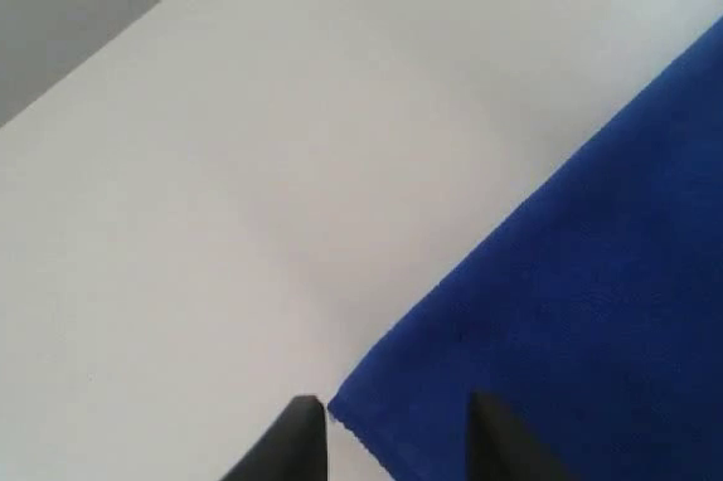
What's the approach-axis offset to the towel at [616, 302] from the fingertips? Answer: approximately 7.9 cm
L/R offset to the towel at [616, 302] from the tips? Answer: right: 7.0 cm
